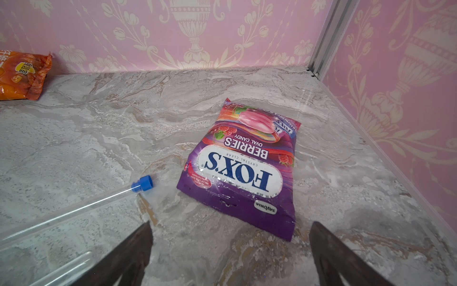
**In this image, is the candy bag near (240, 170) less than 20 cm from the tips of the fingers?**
Yes.

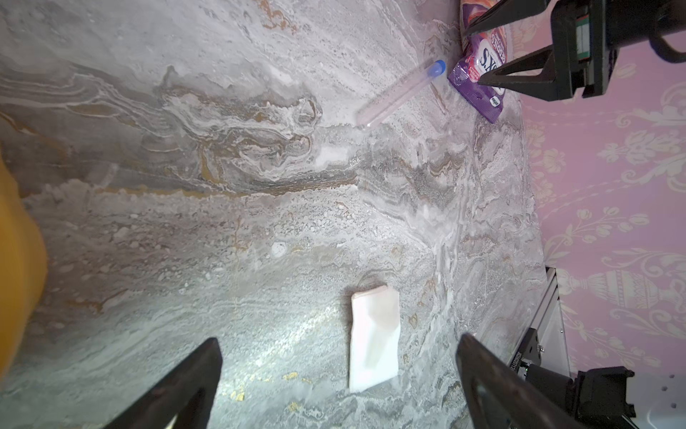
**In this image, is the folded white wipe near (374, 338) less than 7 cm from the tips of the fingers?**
No.

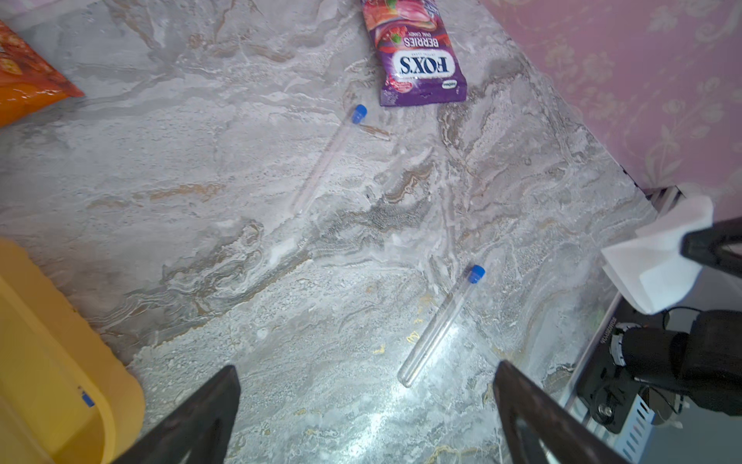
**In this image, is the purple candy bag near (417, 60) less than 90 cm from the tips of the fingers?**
Yes.

